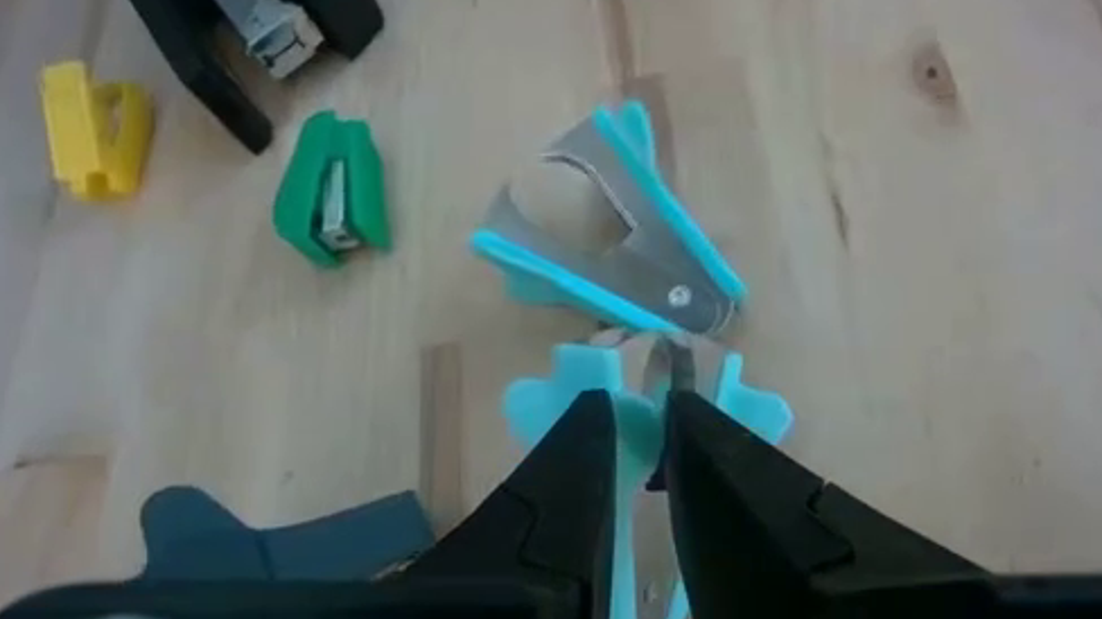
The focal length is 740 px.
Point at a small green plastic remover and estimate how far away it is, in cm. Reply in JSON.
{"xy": [328, 215], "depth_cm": 18.4}
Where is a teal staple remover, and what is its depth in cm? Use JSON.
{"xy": [660, 285], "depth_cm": 15.3}
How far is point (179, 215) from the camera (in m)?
0.218
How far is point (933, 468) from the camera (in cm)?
13.6
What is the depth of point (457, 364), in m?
0.172
